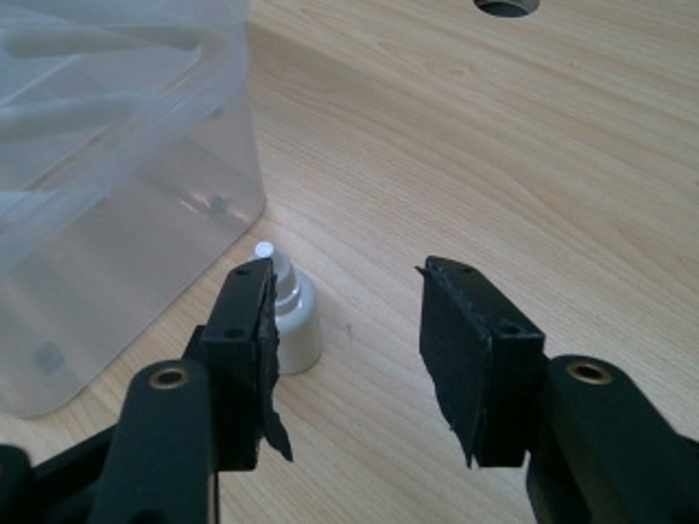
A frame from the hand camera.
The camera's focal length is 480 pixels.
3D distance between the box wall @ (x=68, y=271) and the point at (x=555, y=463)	0.167 metres
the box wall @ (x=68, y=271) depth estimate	0.167 metres
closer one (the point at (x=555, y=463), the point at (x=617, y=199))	the point at (x=555, y=463)
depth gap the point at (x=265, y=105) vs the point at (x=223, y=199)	0.088 metres
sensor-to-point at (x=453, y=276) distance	0.094 metres
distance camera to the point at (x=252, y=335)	0.074 metres
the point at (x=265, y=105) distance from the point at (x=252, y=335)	0.270 metres
